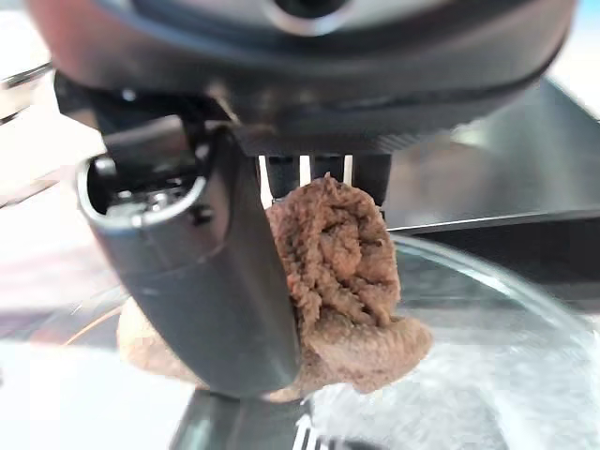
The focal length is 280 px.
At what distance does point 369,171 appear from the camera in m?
0.118

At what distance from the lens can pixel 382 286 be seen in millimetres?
84

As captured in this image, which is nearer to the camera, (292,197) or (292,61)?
(292,61)

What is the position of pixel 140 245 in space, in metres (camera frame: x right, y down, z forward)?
(-0.028, 0.002, 0.050)

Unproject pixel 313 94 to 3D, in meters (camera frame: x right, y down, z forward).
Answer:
(0.002, -0.025, 0.051)

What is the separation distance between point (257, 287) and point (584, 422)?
117 millimetres

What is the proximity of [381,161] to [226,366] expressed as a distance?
0.091m

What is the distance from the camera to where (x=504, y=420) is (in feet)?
0.322

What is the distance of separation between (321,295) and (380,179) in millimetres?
64

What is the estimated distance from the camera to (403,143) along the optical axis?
69mm

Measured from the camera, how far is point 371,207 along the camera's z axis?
0.087 metres

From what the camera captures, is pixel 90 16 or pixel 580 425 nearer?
pixel 90 16

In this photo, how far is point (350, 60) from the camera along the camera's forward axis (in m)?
0.045

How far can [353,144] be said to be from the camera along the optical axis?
0.238 feet

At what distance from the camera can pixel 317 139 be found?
0.071 m

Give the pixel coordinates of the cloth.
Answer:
(347, 272)

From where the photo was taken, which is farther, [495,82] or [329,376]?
[329,376]

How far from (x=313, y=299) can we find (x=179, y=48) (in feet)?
0.204
